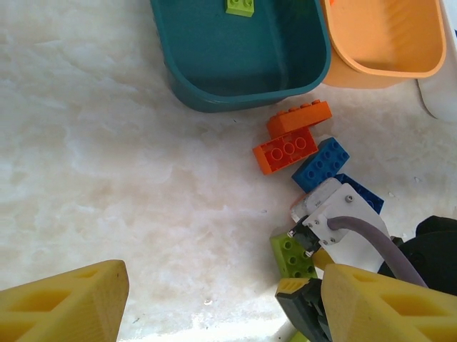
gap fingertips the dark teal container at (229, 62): 268 millimeters
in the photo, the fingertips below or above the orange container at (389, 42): below
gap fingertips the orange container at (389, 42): 423 millimeters
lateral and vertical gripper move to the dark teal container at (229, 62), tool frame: right: 4 millimeters / up: 46 millimeters
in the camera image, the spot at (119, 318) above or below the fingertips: below
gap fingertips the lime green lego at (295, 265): 211 millimeters
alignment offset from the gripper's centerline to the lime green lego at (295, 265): right: 71 millimeters / down: 136 millimeters
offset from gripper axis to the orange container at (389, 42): right: 223 millimeters / up: 67 millimeters
